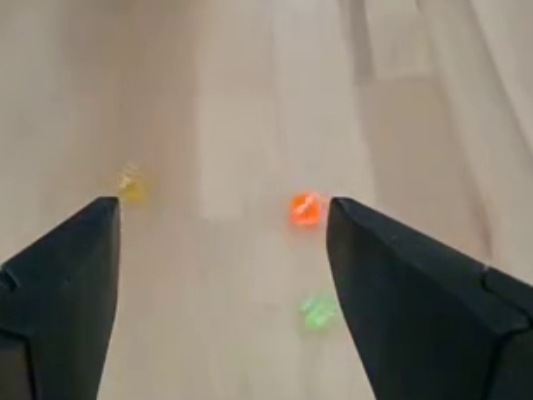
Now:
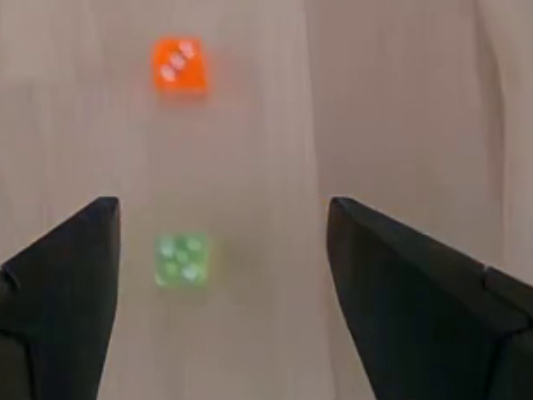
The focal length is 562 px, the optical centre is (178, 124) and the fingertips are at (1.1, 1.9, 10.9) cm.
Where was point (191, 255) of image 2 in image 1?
[319, 310]
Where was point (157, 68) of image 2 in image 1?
[294, 208]
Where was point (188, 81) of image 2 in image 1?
[312, 215]
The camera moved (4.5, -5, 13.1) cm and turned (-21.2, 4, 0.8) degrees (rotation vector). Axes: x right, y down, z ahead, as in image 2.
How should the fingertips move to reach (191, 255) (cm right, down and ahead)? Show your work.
Match in image 1: (319, 310)
Lens distortion: small
With the camera's turn undone = (319, 310) rotated by (21.2, -4, -0.8) degrees = (273, 93)
Shift in y = 93 - 255 = -162 px
Pixels from centre = 93 - 124 = -31 px
Depth = (focal length × move down - pixels from centre × move ahead) / shift = (562 × (-5) - (-31) × 13.1) / (-162) = (-2810 - (-406.1)) / (-162) = -2403.9 / (-162) = 14.8 cm
Right of the camera = (x - centre x) × depth / focal length = (191 - 178) × 14.8 / 562 = 0.3 cm
Down from the camera = (y - centre y) × depth / focal length = (255 - 124) × 14.8 / 562 = 3.4 cm
From the fingertips = (right, down, depth) - fingertips = (0.3, 3.4, 14.8) - (1.1, 1.9, 10.9) = (-0.8, 1.5, 3.9) cm
Between the fingers? no
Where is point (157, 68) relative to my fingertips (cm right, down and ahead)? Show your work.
Match in image 1: (294, 208)
Lens distortion: small
With the camera's turn undone = (294, 208) rotated by (21.2, -4, -0.8) degrees = (254, -4)
Shift in x = 254 - 157 = 97 px
Pixels from centre = 254 - 178 = 76 px
Depth = (focal length × move right - pixels from centre × move ahead) / shift = (562 × 4.5 - 76 × 13.1) / 97 = (2529 - 995.6) / 97 = 1533.4 / 97 = 15.8 cm
Right of the camera = (x - centre x) × depth / focal length = (157 - 178) × 15.8 / 562 = -0.6 cm
Down from the camera = (y - centre y) × depth / focal length = (68 - 124) × 15.8 / 562 = -1.6 cm
From the fingertips = (right, down, depth) - fingertips = (-0.6, -1.6, 15.8) - (1.1, 1.9, 10.9) = (-1.7, -3.5, 4.9) cm
Between the fingers? no
